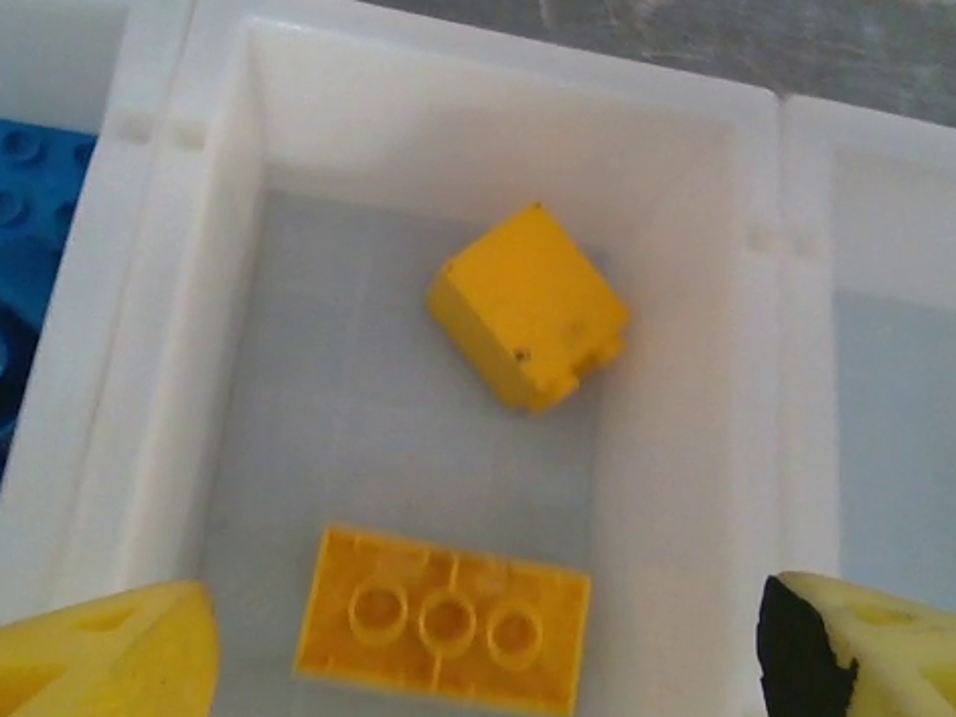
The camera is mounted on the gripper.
(1) Does the yellow-orange lego seen at (414, 616) fit in 1.5 centimeters of space side to side? Write 1 for yes and 0 for no.
Solution: 0
(2) The yellow-orange lego seen at (414, 616) length in cm?
Solution: 6.3 centimeters
